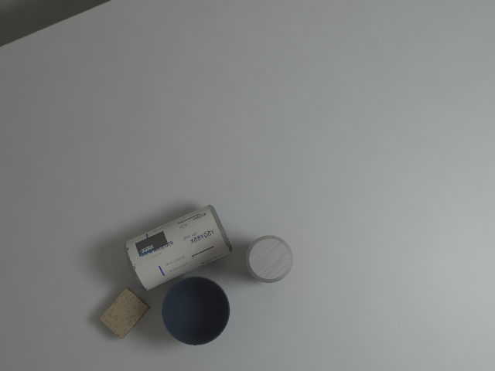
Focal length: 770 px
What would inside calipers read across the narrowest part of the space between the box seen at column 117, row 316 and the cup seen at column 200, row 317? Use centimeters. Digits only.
2.5
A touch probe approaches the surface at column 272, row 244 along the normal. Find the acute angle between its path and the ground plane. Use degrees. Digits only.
90
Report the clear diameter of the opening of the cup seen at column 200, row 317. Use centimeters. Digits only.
7.9
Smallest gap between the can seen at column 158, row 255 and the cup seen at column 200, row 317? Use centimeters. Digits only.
0.8
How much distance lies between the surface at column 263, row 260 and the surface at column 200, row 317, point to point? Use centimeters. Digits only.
16.9
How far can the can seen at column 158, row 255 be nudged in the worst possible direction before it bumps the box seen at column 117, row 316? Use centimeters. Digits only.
1.5
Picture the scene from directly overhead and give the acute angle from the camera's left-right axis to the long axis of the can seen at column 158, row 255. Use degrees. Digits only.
24
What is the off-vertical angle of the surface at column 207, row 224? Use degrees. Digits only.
76
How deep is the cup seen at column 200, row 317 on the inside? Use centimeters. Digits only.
5.8
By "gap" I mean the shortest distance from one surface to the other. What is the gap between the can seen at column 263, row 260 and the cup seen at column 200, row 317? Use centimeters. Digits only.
3.9
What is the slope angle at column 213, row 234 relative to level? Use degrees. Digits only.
11
